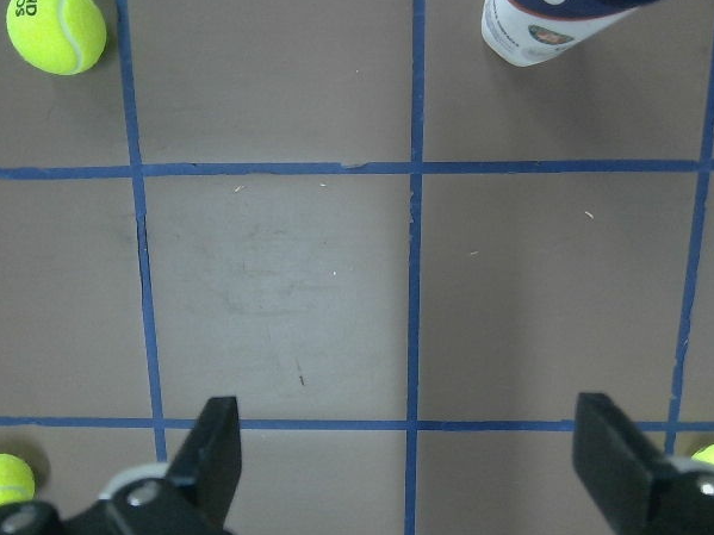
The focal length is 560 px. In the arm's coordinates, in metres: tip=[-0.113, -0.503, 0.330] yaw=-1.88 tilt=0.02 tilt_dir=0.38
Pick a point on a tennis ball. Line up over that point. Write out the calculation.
Tennis ball: at (55, 25)
Spot straight below the gripper: (392, 239)
Error right in the picture ~ -0.241 m
Error up in the picture ~ 0.167 m
Picture right, in the arm's axes = (cos(yaw), sin(yaw)) = (cos(-1.88), sin(-1.88)) = (-0.304, -0.953)
Picture up, in the arm's axes = (-sin(yaw), cos(yaw)) = (0.953, -0.304)
Move = error right * picture right + error up * picture up = -0.241 * (-0.304, -0.953) + 0.167 * (0.953, -0.304) = (0.232, 0.179) m
Target = tip + move = (-0.113, -0.503) + (0.232, 0.179) = (0.119, -0.324) m
Length of the move = sqrt(0.232**2 + 0.179**2) = 0.293 m
Lined up already (within 0.02 m)? 0.293 >= 0.02, so no
